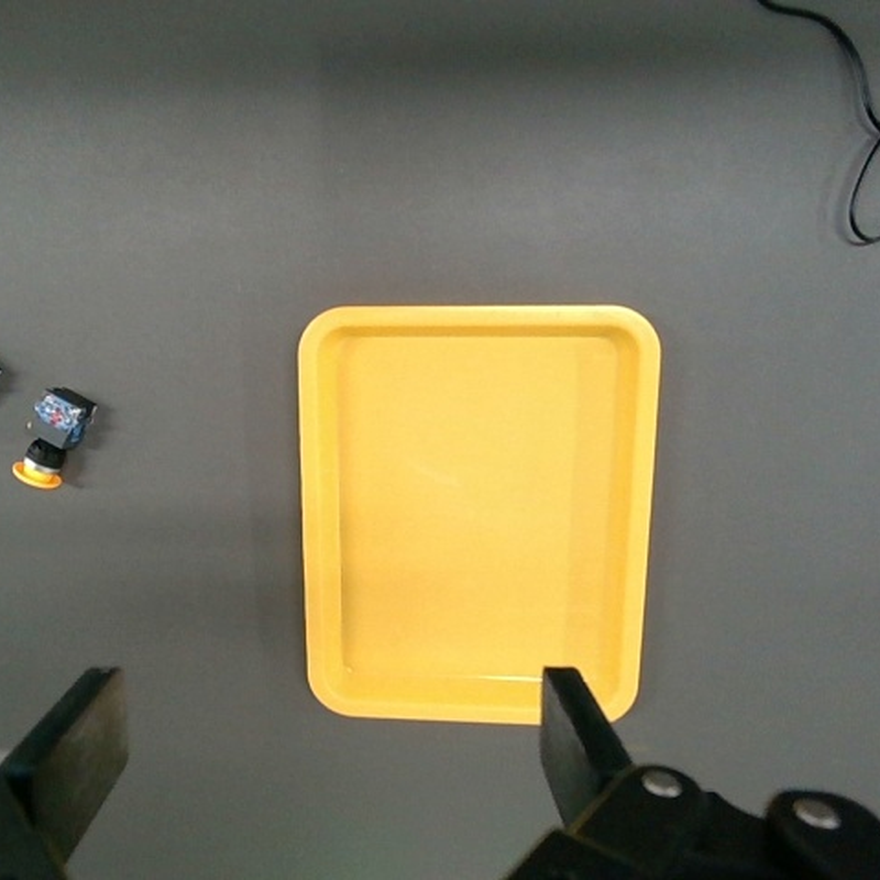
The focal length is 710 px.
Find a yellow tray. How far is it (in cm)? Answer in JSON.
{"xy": [477, 439], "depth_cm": 56.2}
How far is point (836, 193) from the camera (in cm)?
50.5
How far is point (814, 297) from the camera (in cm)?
52.0
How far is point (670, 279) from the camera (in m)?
0.53
